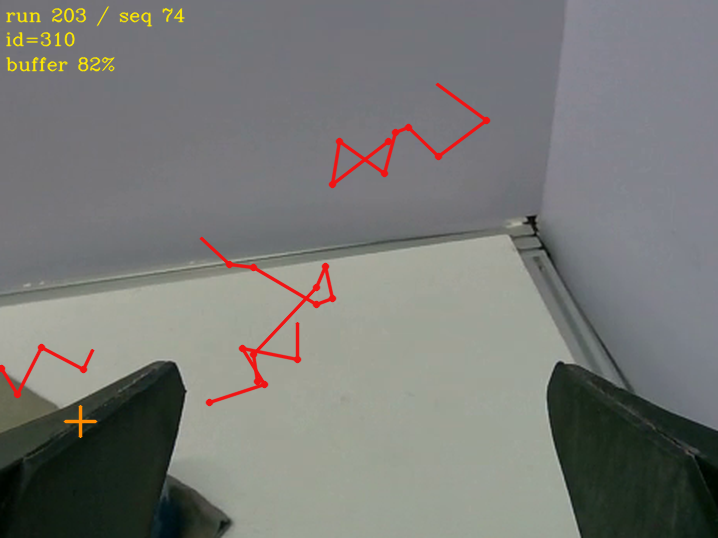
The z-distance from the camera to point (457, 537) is 498 mm.
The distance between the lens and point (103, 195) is 747 mm.
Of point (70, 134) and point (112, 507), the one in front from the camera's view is point (112, 507).
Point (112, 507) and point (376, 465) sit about 473 mm from each other.
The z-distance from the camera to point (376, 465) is 557 mm.
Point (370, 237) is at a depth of 837 mm.
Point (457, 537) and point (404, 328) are 249 mm apart.
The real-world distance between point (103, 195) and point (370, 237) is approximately 343 mm.
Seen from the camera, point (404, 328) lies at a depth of 692 mm.
